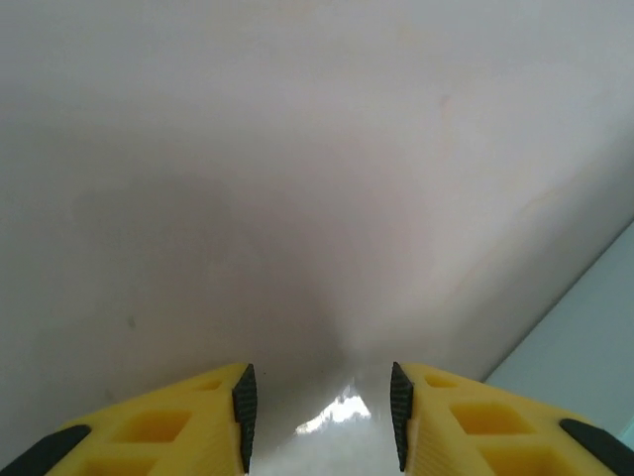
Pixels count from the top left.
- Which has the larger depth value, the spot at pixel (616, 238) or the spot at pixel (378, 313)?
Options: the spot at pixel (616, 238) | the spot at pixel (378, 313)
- the spot at pixel (616, 238)
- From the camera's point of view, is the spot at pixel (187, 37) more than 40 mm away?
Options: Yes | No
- Yes
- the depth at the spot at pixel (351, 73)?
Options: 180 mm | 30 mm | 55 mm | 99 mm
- 99 mm
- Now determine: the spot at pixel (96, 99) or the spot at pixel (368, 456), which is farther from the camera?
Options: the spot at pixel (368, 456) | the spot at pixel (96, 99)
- the spot at pixel (368, 456)
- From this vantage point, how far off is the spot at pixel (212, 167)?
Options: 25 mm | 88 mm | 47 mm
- 88 mm
